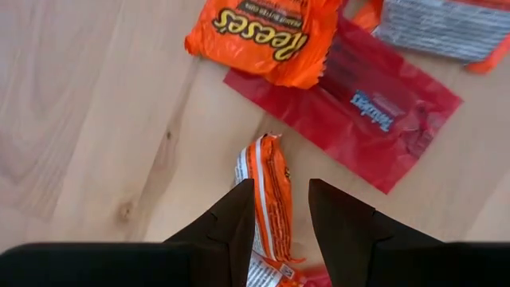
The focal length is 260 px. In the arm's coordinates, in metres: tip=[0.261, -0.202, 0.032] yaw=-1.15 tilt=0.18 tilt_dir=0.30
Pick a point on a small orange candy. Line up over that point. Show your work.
Small orange candy: pixel (267, 172)
Going straight down, the gripper lands at: (275, 174)
Gap right in the picture ~ -0.005 m
Gap up in the picture ~ 0.001 m
Picture right, in the arm's axes = (cos(yaw), sin(yaw)) = (cos(-1.15), sin(-1.15)) = (0.408, -0.913)
Picture up, in the arm's axes = (-sin(yaw), cos(yaw)) = (0.913, 0.408)
Move = gap right * picture right + gap up * picture up = -0.005 * (0.408, -0.913) + 0.001 * (0.913, 0.408) = (-0.001, 0.005) m
Goal = tip + move = (0.261, -0.202) + (-0.001, 0.005) = (0.260, -0.197) m
Distance to move = sqrt((-0.001)**2 + 0.005**2) = 0.005 m
Lined up to begin with (within 0.02 m)? 0.005 < 0.02, so yes
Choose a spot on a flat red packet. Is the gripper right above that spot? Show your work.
Flat red packet: pixel (367, 112)
Going straight down, the gripper lands at: (275, 174)
Gap right in the picture ~ 0.047 m
Gap up in the picture ~ 0.032 m
Picture right, in the arm's axes = (cos(yaw), sin(yaw)) = (cos(-1.15), sin(-1.15)) = (0.408, -0.913)
Picture up, in the arm's axes = (-sin(yaw), cos(yaw)) = (0.913, 0.408)
Move = gap right * picture right + gap up * picture up = 0.047 * (0.408, -0.913) + 0.032 * (0.913, 0.408) = (0.048, -0.030) m
Goal = tip + move = (0.261, -0.202) + (0.048, -0.030) = (0.309, -0.232) m
Distance to move = sqrt(0.048**2 + (-0.030)**2) = 0.057 m
Lined up (within 0.02 m)? 0.057 >= 0.02, so no
